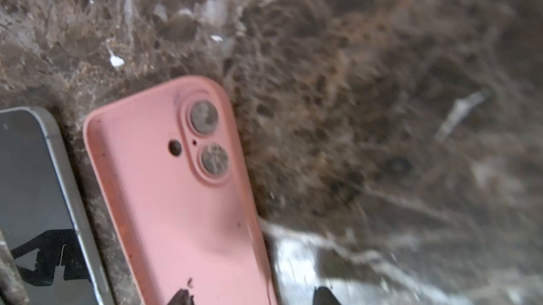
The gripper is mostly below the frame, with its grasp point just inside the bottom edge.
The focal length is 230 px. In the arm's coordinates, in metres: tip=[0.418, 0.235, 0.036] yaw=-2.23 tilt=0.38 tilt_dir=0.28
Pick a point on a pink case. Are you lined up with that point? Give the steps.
Pink case: at (183, 216)
Going straight down, the gripper lands at: (259, 279)
Error right in the picture: about -0.039 m
Error up in the picture: about 0.023 m
Picture right, in the arm's axes = (cos(yaw), sin(yaw)) = (cos(-2.23), sin(-2.23)) = (-0.612, -0.790)
Picture up, in the arm's axes = (-sin(yaw), cos(yaw)) = (0.790, -0.612)
Move = error right * picture right + error up * picture up = -0.039 * (-0.612, -0.790) + 0.023 * (0.790, -0.612) = (0.042, 0.017) m
Goal = tip + move = (0.418, 0.235) + (0.042, 0.017) = (0.460, 0.252) m
Length of the move = sqrt(0.042^2 + 0.017^2) = 0.045 m
Lined up (within 0.02 m)? 0.045 >= 0.02, so no
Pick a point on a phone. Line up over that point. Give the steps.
Phone: at (14, 143)
Going straight down, the gripper lands at: (259, 279)
Error right in the picture: about -0.131 m
Error up in the picture: about 0.053 m
Picture right, in the arm's axes = (cos(yaw), sin(yaw)) = (cos(-2.23), sin(-2.23)) = (-0.612, -0.790)
Picture up, in the arm's axes = (-sin(yaw), cos(yaw)) = (0.790, -0.612)
Move = error right * picture right + error up * picture up = -0.131 * (-0.612, -0.790) + 0.053 * (0.790, -0.612) = (0.122, 0.071) m
Goal = tip + move = (0.418, 0.235) + (0.122, 0.071) = (0.540, 0.306) m
Length of the move = sqrt(0.122^2 + 0.071^2) = 0.141 m
Lined up already (within 0.02 m)? 0.141 >= 0.02, so no
